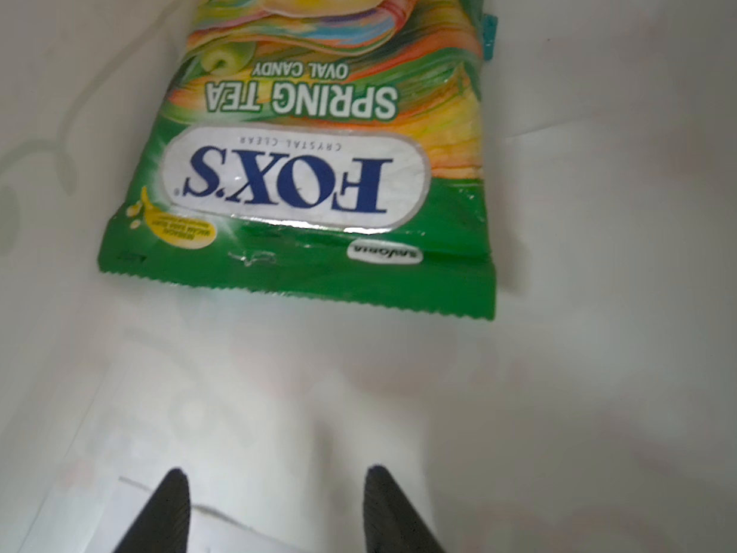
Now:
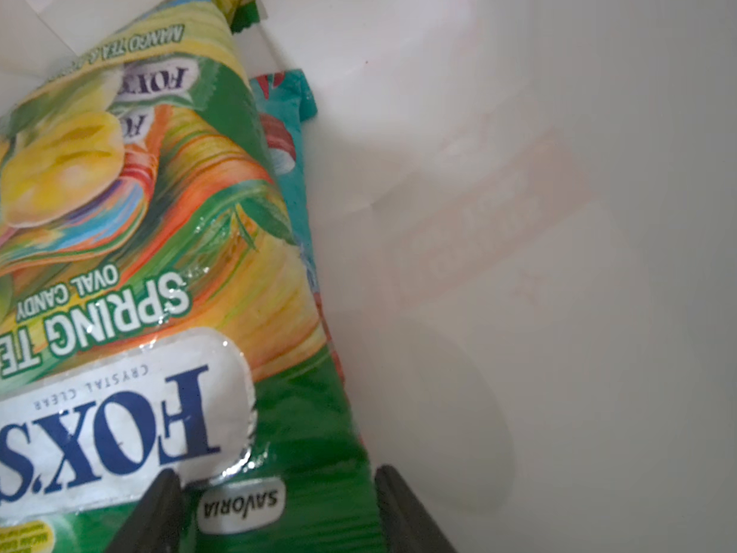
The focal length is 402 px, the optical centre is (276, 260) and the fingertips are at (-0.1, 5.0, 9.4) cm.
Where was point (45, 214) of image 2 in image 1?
[302, 11]
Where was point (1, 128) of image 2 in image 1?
out of view
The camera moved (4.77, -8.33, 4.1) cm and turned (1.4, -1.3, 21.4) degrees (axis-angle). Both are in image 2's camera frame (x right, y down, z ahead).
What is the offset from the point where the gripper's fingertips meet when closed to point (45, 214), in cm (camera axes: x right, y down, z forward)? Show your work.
Match in image 1: (302, 11)
Lens distortion: small, but non-square pixels can throw off triangulation
Depth ≈ 12.0 cm
Right of the camera = (x - centre x) · depth / focal length = (45 - 276) · 12.0 / 402 = -6.9 cm
Down from the camera = (y - centre y) · depth / focal length = (214 - 260) · 12.0 / 402 = -1.4 cm
From the fingertips = (right, down, depth) - fingertips = (-6.9, -1.4, 12.0) - (-0.1, 5.0, 9.4) = (-6.8, -6.4, 2.6) cm
Is that point where the fingertips would close? no
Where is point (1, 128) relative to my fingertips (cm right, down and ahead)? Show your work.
Match in image 1: out of view, so can't triangulate
Depth ≈ 14.1 cm
Right of the camera ≈ -9.7 cm
Down from the camera ≈ -4.4 cm
From the fingertips = (right, down, depth) - fingertips = (-9.7, -4.4, 14.1) - (-0.1, 5.0, 9.4) = (-9.6, -9.4, 4.7) cm
Is that point where the fingertips would close? no
